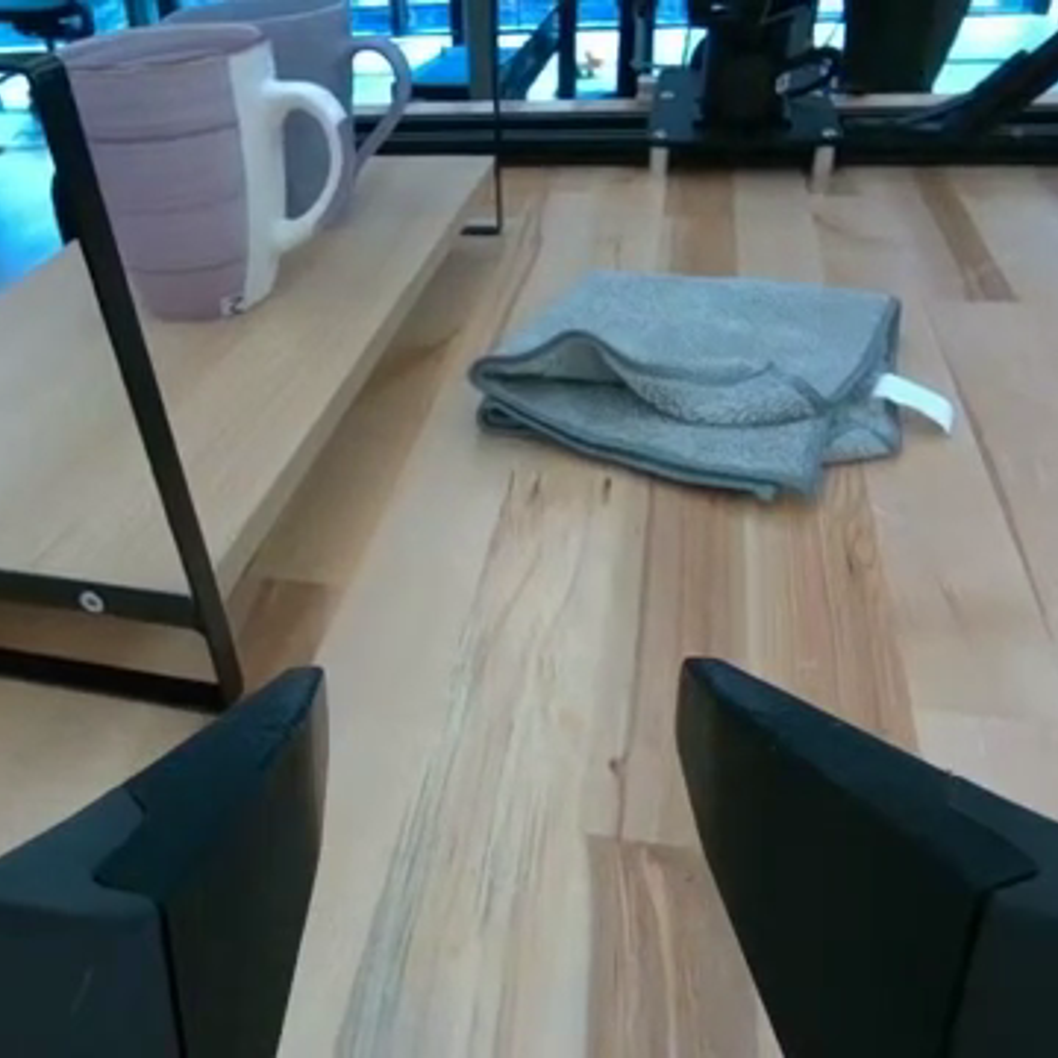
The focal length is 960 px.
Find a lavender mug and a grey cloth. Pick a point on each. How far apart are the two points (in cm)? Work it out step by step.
Lavender mug: pixel (180, 98), depth ~ 34.4 cm
Grey cloth: pixel (689, 377), depth ~ 38.3 cm
Difference in the image plane ~ 21.8 cm
Depth difference = 38.3 - 34.4 = 3.9 cm
Straight-line distance = sqrt(difference in the image plane**2 + depth difference**2) = sqrt(21.8**2 + 3.9**2) = 22.1 cm
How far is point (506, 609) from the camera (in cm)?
31.5
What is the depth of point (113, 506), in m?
0.300
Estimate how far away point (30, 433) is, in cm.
34.0
